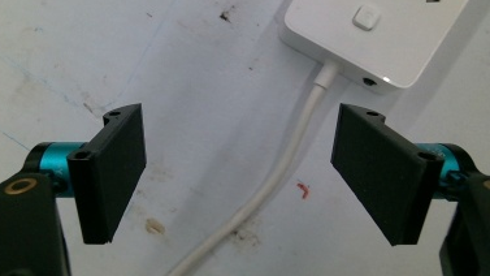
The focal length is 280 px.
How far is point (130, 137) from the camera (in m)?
0.099
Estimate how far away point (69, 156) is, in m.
0.073
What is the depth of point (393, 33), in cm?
16.3
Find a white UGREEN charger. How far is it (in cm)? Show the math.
Position in the image: (372, 14)
Endpoints: (281, 27), (450, 27)
Apparent size = 450 - 281 = 169 px
Actual size ≈ 9.4 cm
Depth = focal length · actual size / apparent size = 280 · 9.4 / 169 = 15.6 cm
